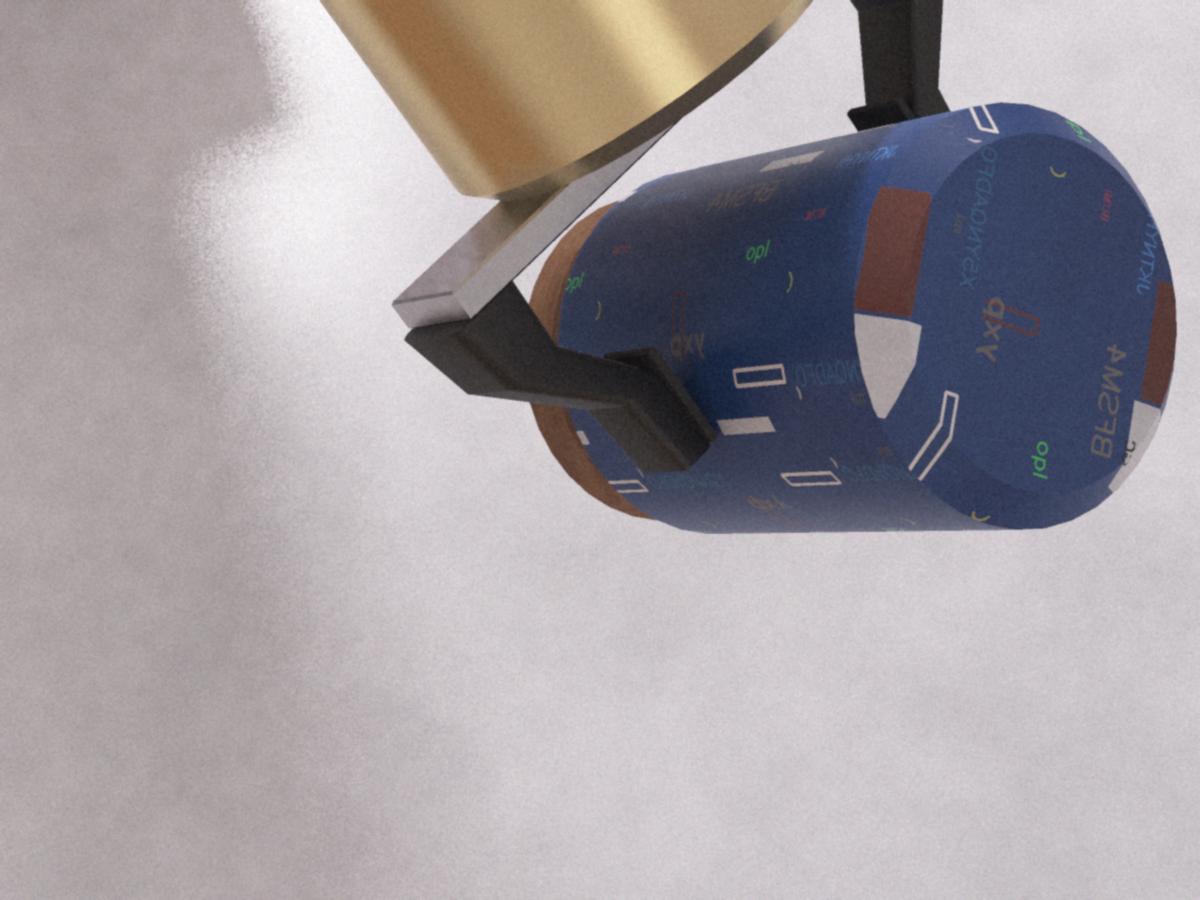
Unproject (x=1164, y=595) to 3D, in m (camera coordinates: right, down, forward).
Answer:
(0.146, 0.038, 0.670)

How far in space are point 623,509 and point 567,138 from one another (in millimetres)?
112

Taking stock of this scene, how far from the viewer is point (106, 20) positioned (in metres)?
0.768

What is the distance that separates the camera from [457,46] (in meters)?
0.421

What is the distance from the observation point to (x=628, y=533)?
2.230 feet

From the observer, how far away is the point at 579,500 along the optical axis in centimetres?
68.5

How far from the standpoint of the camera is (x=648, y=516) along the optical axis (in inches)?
20.33

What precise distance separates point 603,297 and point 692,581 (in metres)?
0.204

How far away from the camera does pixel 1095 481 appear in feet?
1.425

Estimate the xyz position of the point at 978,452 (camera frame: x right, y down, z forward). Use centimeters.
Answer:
(6.2, 0.0, 42.1)

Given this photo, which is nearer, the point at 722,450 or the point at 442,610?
the point at 722,450

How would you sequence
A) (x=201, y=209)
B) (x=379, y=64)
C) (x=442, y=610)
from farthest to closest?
(x=201, y=209) > (x=442, y=610) > (x=379, y=64)

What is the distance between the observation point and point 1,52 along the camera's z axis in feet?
2.501

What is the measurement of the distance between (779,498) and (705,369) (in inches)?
1.07

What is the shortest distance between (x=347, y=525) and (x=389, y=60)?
264 millimetres

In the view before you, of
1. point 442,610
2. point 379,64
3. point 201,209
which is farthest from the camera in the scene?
point 201,209

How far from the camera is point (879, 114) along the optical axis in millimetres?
485

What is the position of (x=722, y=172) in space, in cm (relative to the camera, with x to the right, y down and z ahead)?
(2.3, -5.1, 47.5)

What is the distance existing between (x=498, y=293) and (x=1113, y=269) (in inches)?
4.11

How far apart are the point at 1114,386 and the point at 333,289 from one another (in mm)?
326

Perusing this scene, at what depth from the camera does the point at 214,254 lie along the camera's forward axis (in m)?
0.725

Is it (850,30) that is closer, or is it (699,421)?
(699,421)
